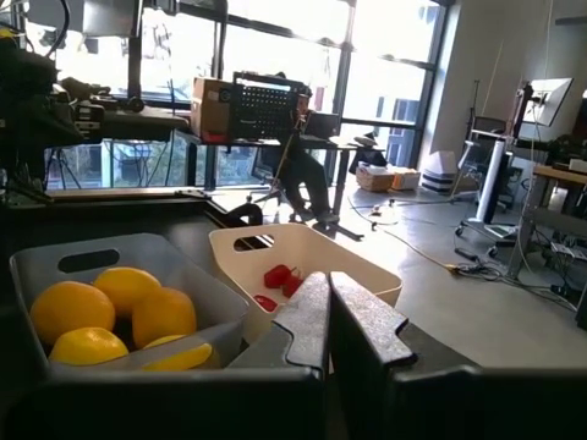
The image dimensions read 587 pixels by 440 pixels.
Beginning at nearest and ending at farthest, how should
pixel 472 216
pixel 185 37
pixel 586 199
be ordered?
pixel 586 199, pixel 185 37, pixel 472 216

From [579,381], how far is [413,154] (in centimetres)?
545.5

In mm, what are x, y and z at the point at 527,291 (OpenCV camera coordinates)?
(1583, 483, 2664)

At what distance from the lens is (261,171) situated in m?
3.939

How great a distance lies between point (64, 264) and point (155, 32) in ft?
10.108

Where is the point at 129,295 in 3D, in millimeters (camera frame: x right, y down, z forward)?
(-149, 68, 360)

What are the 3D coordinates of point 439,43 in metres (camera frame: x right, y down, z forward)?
(1.761, -2.130, 4.762)

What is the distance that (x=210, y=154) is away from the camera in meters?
3.795

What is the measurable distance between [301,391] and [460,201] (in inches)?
214.63

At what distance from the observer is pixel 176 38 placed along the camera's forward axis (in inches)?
122.94

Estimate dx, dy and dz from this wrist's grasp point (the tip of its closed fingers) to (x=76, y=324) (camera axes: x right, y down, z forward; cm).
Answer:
(-19.1, 6.8, 21.9)

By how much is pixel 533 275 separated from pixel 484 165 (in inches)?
73.98

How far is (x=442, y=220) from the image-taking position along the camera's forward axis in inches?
162.91

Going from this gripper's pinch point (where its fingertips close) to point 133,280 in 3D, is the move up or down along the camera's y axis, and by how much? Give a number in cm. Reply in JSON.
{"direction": "down", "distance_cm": 3.8}

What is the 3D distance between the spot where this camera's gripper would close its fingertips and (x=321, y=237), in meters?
0.388

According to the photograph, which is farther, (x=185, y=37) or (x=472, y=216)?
(x=472, y=216)

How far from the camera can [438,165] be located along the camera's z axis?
5.012 meters

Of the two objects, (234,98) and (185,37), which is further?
(185,37)

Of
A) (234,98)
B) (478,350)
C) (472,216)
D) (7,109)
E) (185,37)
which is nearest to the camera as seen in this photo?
(7,109)

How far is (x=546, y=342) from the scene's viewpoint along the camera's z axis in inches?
80.94

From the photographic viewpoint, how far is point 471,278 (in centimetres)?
279.7

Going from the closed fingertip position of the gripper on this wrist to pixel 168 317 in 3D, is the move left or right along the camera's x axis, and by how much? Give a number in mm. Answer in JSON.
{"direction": "left", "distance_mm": 119}

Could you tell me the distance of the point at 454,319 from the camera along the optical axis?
2202mm

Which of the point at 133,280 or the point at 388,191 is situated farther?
the point at 388,191

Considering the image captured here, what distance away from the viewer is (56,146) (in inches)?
19.23

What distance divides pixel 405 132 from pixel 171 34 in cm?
306.3

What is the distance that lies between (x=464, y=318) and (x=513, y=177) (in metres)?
2.587
